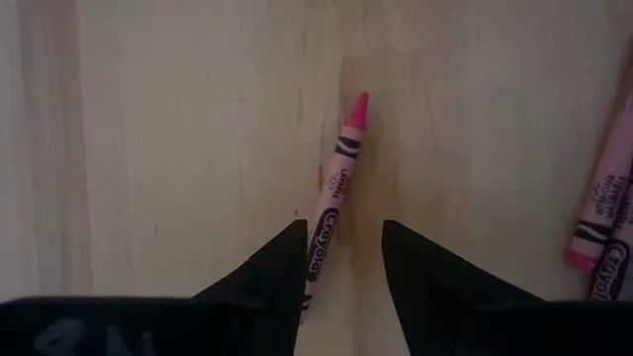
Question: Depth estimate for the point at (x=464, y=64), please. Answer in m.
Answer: about 0.117 metres

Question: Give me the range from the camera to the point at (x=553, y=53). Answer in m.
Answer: about 0.113 metres

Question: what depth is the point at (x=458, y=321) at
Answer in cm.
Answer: about 6.1 centimetres

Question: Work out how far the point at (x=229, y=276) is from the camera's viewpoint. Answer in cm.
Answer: about 6.6 centimetres

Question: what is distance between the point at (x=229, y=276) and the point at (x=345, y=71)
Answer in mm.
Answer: about 87 millimetres

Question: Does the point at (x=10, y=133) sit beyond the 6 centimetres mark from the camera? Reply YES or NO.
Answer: YES

